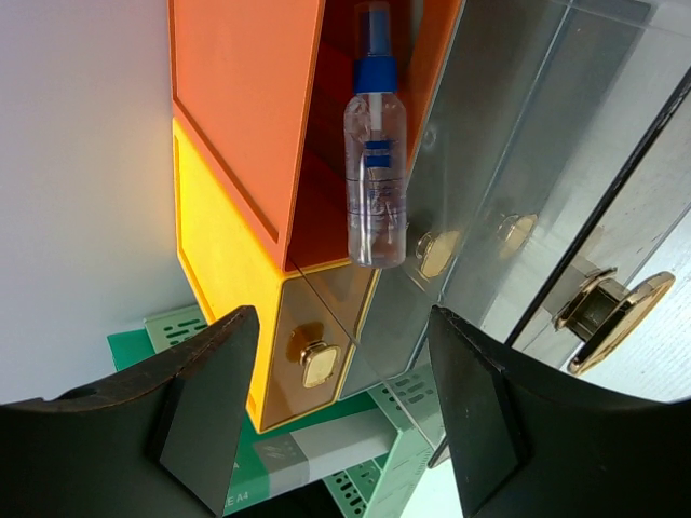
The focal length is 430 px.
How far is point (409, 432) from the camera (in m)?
0.43
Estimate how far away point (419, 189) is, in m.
0.25
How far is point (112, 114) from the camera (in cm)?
35.1
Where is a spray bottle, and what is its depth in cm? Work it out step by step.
Position in the image: (376, 173)
Opposite edges: (343, 135), (406, 135)
Size in pixels = 406 - 343 = 63 px
Real size ≈ 3.2 cm
Depth = focal length × real size / size in pixels = 430 × 3.2 / 63 = 21.8 cm
